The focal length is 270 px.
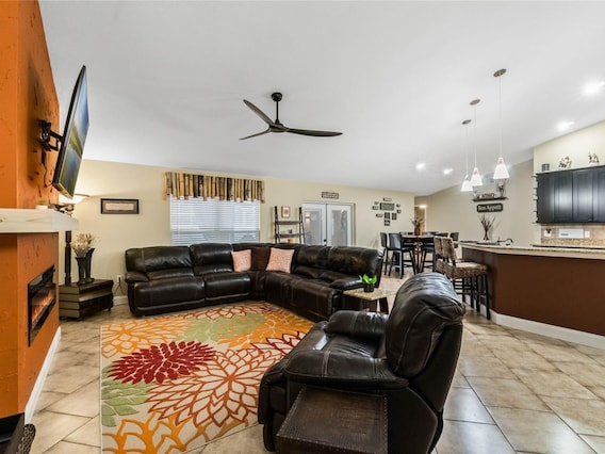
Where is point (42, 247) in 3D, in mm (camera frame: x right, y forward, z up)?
(-2106, 2256, -168)

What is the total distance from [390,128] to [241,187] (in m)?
3.13

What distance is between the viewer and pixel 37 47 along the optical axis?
2.01 m

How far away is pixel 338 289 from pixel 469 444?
207cm

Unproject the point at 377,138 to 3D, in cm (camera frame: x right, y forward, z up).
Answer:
(135, 490, 160)

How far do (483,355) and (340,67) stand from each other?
129 inches

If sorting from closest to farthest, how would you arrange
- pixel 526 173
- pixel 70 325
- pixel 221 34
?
1. pixel 221 34
2. pixel 70 325
3. pixel 526 173

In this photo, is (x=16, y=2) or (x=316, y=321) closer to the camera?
(x=16, y=2)

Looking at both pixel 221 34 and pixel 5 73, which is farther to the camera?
pixel 221 34

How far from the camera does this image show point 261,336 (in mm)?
3157

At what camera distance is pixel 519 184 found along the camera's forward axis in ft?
23.7

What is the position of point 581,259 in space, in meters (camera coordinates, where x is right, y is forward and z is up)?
(2.93, 2.84, -0.34)

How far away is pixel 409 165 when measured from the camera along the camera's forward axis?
652cm

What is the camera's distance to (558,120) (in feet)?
16.3

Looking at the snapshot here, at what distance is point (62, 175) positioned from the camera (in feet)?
6.31

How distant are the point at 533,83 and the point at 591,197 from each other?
9.53 ft

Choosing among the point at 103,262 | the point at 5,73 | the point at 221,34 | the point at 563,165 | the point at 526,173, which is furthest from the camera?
the point at 526,173

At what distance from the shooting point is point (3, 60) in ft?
5.14

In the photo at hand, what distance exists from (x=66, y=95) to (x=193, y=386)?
3191mm

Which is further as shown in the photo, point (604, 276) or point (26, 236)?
point (604, 276)

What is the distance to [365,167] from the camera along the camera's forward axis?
6.36m

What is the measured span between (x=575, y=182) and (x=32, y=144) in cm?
790

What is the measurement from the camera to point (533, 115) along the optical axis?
4.67 meters
